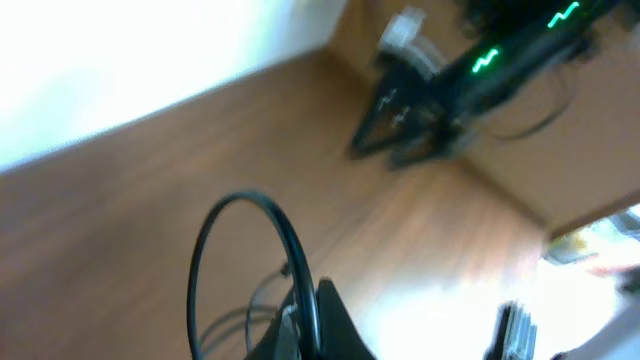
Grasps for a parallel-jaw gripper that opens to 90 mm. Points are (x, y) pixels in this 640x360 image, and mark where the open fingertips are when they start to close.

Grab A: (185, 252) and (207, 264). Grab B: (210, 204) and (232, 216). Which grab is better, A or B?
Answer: B

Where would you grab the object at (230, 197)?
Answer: [[202, 201], [232, 219]]

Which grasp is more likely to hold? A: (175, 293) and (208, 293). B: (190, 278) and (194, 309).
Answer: A

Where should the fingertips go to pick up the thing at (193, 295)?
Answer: [[179, 295], [204, 294]]

